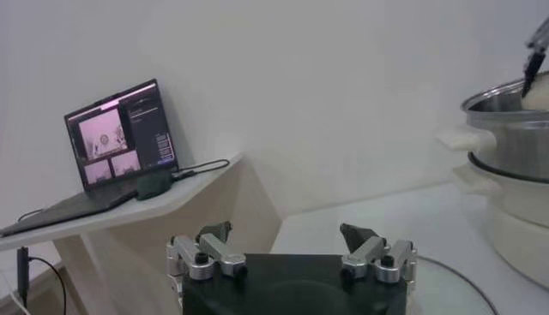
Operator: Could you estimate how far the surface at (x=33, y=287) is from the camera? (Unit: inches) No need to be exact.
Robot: around 39in
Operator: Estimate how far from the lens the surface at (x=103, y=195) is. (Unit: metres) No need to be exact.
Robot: around 0.68m
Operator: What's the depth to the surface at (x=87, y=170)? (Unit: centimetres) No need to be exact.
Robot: around 86cm
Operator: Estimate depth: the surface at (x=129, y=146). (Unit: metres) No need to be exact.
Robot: around 0.81m
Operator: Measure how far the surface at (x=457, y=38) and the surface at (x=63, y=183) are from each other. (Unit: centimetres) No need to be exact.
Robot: around 120cm
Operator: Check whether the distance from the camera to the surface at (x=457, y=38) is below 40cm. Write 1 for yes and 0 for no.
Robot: 0
